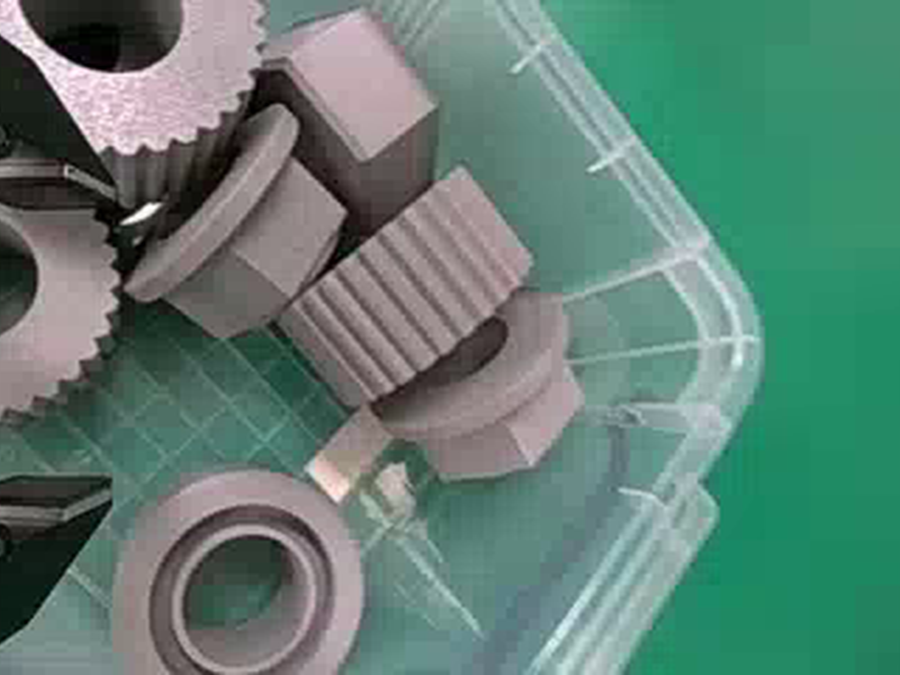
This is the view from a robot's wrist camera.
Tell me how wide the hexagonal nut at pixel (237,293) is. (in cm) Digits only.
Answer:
3.1
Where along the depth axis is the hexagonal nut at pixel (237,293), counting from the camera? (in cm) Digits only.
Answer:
23.2
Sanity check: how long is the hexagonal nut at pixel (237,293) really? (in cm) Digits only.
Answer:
7.2
